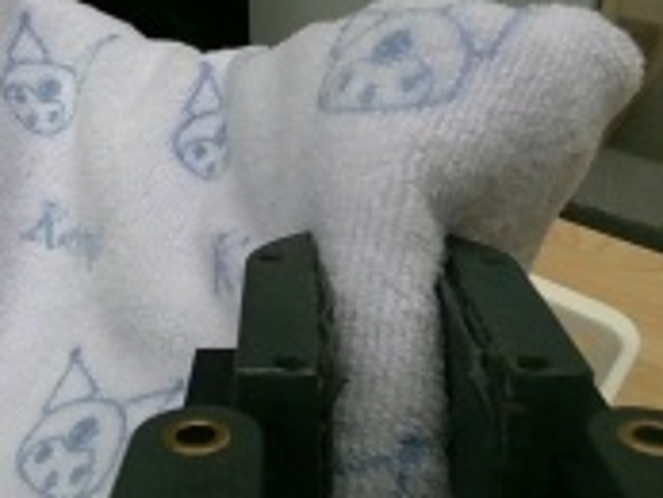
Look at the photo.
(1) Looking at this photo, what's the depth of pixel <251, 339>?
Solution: Approximately 7.8 centimeters.
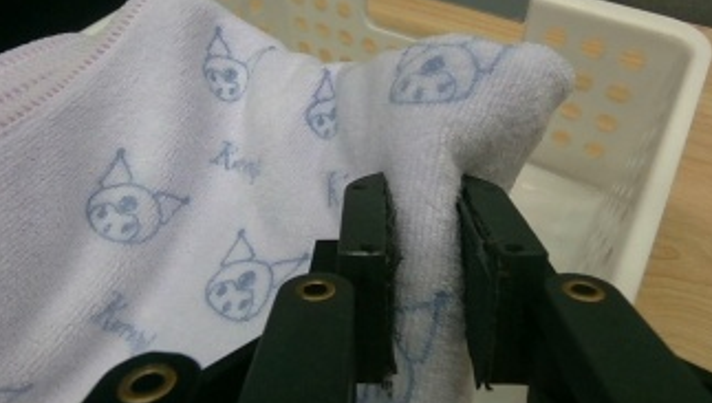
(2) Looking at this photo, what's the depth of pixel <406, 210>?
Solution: Approximately 8.7 centimeters.
